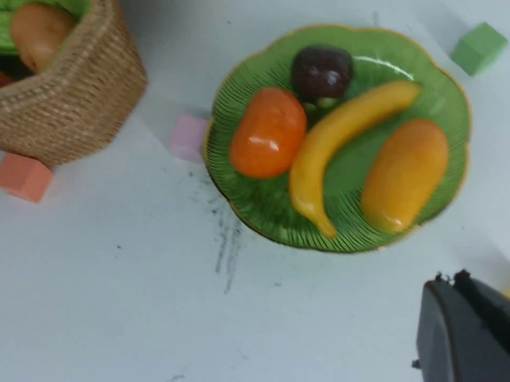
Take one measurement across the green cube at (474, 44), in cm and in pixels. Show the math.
Real size ≈ 4.0 cm
Opposite edges: (464, 36), (493, 61)
Apparent size = √((493 − 464)² + (61 − 36)²) = 38 px
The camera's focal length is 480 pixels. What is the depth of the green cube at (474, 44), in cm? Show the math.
Depth = focal length × real size / apparent size = 480 × 4.0 / 38 = 50.5 cm
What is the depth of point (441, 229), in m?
0.46
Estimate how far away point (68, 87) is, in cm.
40.7
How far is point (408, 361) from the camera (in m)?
0.42
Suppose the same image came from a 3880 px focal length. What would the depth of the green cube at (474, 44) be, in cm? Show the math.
Depth = focal length × real size / apparent size = 3880 × 4.0 / 38 = 408.4 cm
